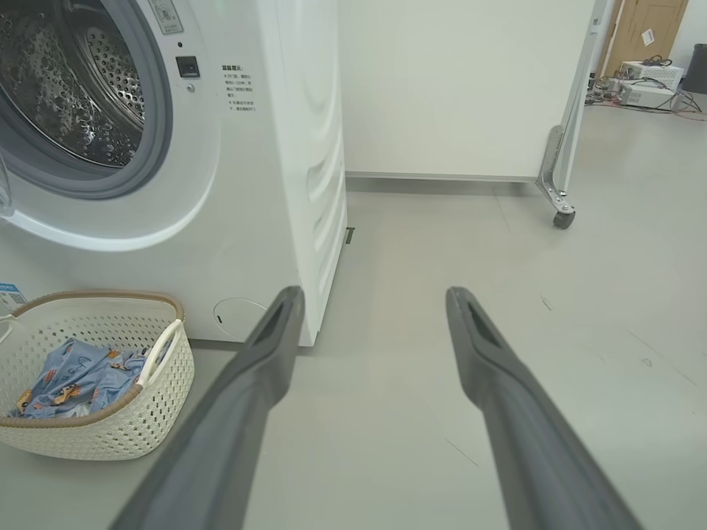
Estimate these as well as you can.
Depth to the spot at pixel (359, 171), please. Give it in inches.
44.0 in
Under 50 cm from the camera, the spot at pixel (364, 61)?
no
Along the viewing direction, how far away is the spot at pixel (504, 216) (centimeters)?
104.2 cm
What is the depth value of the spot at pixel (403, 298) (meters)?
0.763 m
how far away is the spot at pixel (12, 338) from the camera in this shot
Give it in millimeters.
540 mm
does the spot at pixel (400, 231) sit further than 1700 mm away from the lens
no
